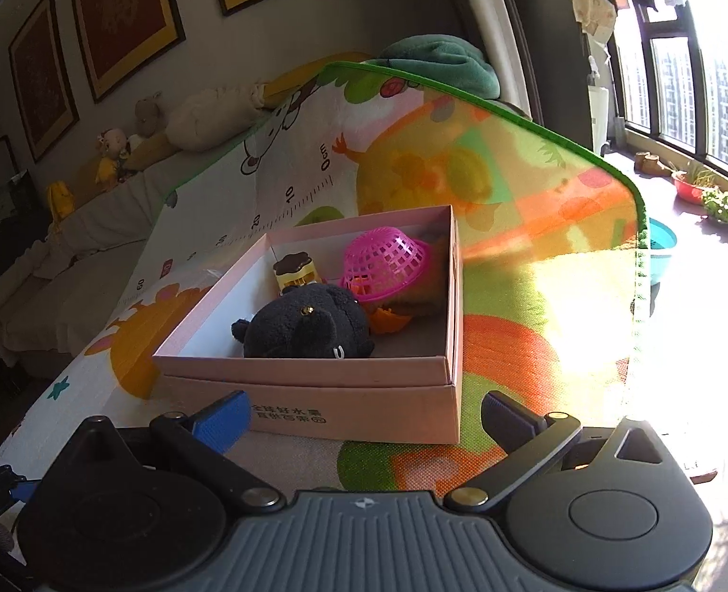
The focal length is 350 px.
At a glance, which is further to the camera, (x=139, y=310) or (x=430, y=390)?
(x=139, y=310)

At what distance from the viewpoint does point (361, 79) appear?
0.49 m

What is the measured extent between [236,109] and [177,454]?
1.17 metres

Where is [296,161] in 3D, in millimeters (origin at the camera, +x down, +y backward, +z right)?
(-237, -583, -119)

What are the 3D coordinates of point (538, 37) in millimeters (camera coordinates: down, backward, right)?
(-725, -700, 483)

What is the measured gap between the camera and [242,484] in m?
0.06

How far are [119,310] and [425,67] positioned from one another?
0.87 metres

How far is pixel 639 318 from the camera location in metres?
0.20

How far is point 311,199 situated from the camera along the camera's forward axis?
54.8cm

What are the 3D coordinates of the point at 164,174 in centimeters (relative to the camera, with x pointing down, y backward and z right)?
(-50.2, -121.5, -80.9)

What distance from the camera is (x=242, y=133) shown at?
1.06 meters

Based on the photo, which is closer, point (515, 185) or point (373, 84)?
point (515, 185)

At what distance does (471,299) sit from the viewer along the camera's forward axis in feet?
0.94

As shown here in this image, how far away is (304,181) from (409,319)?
39.2 centimetres

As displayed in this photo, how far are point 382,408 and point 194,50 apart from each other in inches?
64.45

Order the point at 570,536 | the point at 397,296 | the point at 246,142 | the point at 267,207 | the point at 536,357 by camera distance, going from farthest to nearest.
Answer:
the point at 246,142
the point at 267,207
the point at 397,296
the point at 536,357
the point at 570,536

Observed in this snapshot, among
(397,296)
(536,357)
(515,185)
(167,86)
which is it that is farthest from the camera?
(167,86)

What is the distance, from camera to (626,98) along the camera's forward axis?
7.458 ft

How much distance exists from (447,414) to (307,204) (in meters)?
0.46

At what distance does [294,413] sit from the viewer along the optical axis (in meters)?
0.20

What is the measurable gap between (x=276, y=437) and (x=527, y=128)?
1.280ft

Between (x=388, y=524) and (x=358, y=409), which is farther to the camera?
(x=358, y=409)

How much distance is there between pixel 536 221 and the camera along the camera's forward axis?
0.32 m
